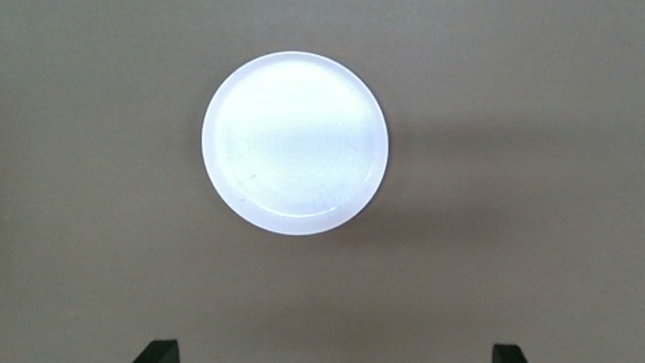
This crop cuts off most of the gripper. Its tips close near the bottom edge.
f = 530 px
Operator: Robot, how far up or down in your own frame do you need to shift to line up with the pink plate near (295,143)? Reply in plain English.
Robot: 3.5 centimetres up in the wrist view.
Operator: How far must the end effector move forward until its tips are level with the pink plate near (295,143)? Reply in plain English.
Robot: 38.8 centimetres.
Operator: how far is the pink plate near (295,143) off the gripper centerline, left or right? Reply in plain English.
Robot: That's 6.7 centimetres to the left.
